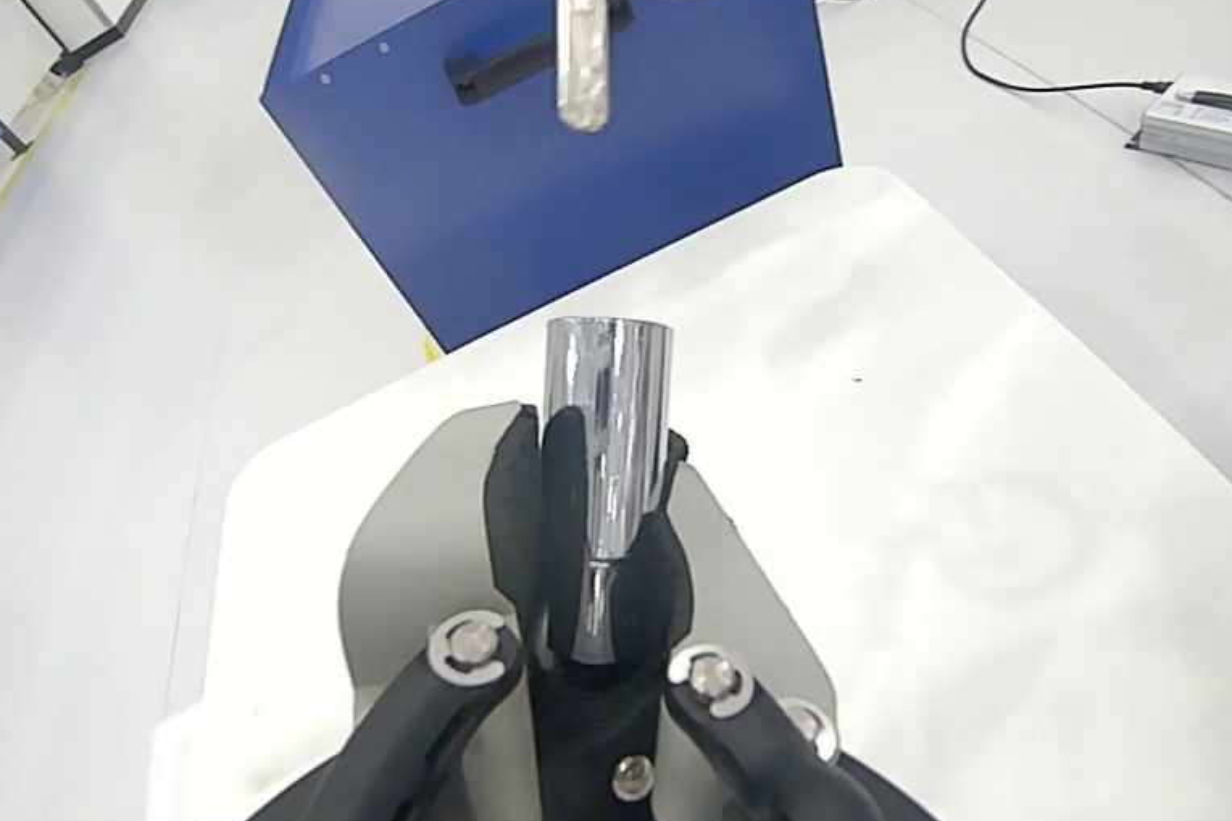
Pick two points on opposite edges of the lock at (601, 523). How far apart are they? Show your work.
Physical size ≈ 4.9 cm
Opposite edges: (597, 657), (608, 318)
Size in pixels = √((608 - 597)² + (657 - 318)²) = 339 px
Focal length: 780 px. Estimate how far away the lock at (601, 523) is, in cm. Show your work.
Distance from the camera = focal length × physical size / size in pixels = 780 × 4.9 / 339 = 11.3 cm
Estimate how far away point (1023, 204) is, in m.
1.348
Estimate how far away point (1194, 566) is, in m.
0.340
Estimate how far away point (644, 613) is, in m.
0.111
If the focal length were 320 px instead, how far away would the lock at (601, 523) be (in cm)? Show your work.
Distance from the camera = focal length × physical size / size in pixels = 320 × 4.9 / 339 = 4.6 cm
